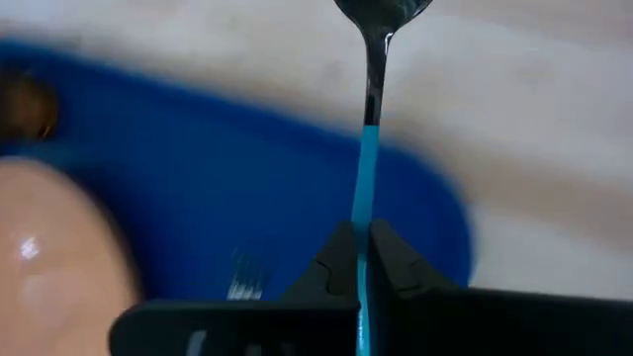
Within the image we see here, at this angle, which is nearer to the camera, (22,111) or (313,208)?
(313,208)

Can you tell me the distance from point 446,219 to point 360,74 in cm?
11.0

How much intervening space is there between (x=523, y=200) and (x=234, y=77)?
21.3 centimetres

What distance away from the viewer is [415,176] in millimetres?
211

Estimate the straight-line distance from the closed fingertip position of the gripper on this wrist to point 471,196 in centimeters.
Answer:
12.7

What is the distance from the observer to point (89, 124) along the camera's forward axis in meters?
0.285

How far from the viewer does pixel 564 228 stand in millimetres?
191

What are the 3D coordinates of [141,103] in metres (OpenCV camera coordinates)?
(-0.149, -0.065, 0.268)

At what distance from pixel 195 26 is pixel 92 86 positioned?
4.53 inches

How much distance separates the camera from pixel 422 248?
213 millimetres

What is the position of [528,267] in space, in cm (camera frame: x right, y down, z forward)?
(12.9, 5.3, 19.8)

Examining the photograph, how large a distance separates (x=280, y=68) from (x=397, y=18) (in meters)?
0.139

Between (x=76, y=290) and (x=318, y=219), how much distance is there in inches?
9.89

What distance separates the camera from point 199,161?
258 mm

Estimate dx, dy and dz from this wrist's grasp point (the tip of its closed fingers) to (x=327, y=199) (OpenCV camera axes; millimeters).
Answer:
(-5, -6, 122)

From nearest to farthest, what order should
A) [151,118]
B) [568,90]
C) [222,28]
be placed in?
[568,90]
[222,28]
[151,118]

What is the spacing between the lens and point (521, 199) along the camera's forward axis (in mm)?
196

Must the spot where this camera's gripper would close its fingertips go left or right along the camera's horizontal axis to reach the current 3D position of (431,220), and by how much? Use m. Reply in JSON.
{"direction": "right", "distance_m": 0.062}

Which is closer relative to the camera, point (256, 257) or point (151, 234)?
point (256, 257)

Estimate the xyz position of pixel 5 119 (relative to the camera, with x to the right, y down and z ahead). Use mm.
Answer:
(-256, -51, 260)

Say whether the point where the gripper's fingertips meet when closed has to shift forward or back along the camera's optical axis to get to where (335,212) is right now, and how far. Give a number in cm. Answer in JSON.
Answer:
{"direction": "forward", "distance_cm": 12.1}

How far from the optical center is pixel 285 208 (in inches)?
9.49

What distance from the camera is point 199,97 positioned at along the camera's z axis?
0.792 ft

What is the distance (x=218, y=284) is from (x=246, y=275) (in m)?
0.029

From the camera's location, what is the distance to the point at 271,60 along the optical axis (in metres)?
0.232

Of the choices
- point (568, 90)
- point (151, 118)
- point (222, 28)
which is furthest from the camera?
point (151, 118)
